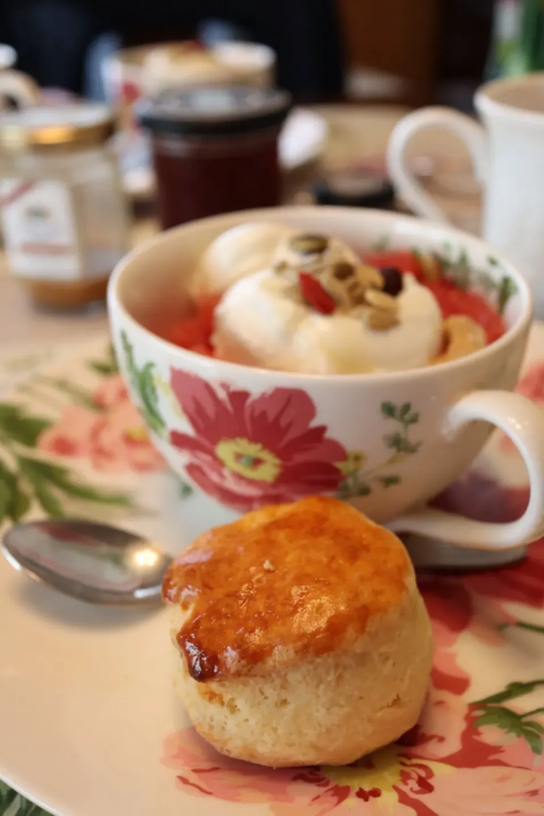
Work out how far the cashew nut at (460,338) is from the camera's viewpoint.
about 37.3 cm

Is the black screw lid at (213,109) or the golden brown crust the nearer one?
the golden brown crust

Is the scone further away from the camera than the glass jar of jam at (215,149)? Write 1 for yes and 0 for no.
0

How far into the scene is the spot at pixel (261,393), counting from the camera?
about 33.0 cm

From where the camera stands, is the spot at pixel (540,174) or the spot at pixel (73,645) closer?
the spot at pixel (73,645)

